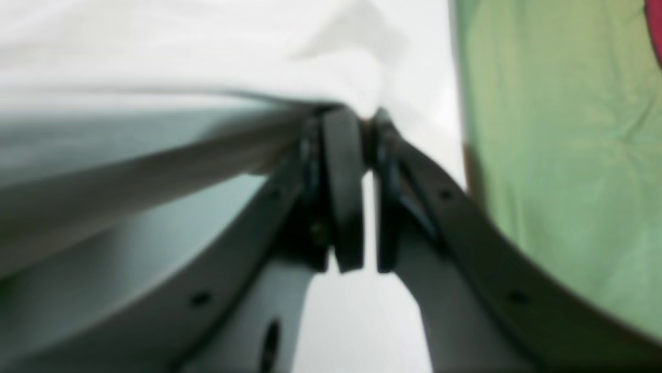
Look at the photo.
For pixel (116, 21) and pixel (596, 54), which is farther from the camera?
Ranking pixel (116, 21) and pixel (596, 54) by depth, the farther comes out as pixel (596, 54).
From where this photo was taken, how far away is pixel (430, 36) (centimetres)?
As far as I can tell, pixel (430, 36) is 28.6 cm from the camera.
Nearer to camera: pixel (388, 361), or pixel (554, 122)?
Out of pixel (388, 361) and pixel (554, 122), closest to the camera is pixel (388, 361).
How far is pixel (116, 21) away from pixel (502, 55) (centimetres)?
The distance of pixel (116, 21) from pixel (502, 55) is about 27.2 cm.
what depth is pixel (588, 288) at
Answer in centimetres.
Pixel (588, 288) appears at a camera distance of 26.6 cm.
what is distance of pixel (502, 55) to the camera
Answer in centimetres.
The estimated depth of pixel (502, 55) from the camera is 28.9 cm.
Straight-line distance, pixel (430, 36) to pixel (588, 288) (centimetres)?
The real-world distance between pixel (430, 36) and pixel (588, 288) is approximately 21.6 cm.
